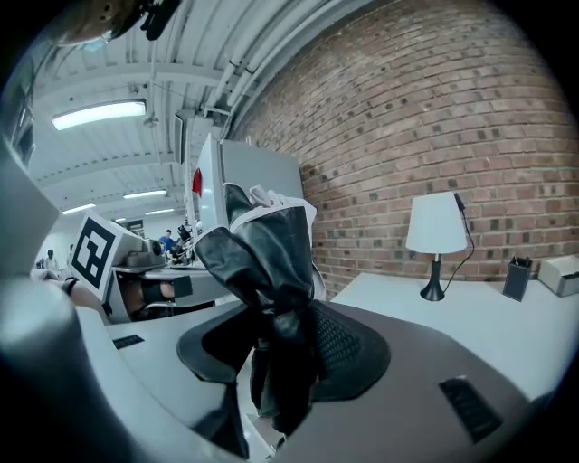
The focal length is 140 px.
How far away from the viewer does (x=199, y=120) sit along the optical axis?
4.481 feet

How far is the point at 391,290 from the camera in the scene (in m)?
0.469

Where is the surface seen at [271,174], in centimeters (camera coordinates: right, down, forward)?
(-7.6, -29.8, 70.2)

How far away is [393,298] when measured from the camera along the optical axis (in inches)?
16.39

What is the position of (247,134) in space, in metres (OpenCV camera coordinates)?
(-0.473, -1.181, 1.448)

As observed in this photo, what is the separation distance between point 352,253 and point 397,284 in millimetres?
291

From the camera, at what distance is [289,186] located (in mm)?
782

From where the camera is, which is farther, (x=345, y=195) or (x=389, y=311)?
(x=345, y=195)

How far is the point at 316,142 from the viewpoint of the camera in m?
0.788

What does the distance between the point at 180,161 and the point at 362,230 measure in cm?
332.8

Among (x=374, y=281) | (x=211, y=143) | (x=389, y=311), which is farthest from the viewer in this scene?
(x=374, y=281)

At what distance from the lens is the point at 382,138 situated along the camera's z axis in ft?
1.659

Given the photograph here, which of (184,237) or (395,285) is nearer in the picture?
(395,285)

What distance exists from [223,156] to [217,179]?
0.117 metres

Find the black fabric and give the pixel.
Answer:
(264, 258)

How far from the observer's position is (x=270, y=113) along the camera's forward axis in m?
1.077

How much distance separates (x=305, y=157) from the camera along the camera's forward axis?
88.0 centimetres

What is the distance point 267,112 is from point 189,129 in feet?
2.460
